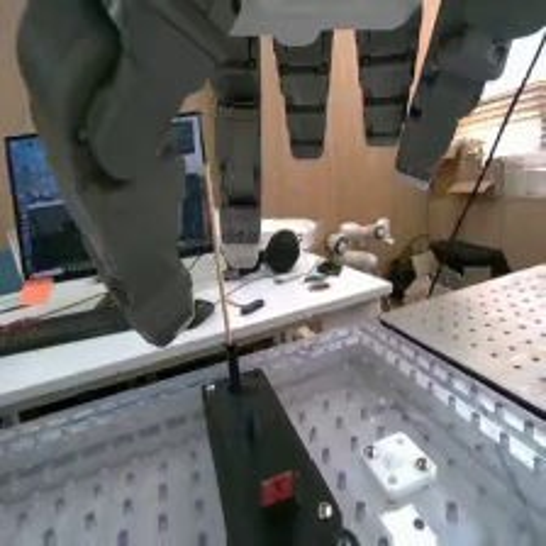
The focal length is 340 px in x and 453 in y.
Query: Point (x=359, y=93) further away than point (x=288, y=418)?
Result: Yes.
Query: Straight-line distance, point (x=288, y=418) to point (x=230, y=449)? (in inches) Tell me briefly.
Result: Approximately 2.2 inches.
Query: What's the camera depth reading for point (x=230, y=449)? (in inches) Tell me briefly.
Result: Close to 10.6 inches.
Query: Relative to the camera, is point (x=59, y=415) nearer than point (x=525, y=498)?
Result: No.
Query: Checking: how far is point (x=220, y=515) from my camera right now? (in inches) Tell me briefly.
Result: Maybe 9.0 inches.
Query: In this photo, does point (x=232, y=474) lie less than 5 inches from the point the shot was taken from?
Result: No.
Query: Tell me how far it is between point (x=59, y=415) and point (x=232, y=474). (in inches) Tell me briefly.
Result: 9.5 inches
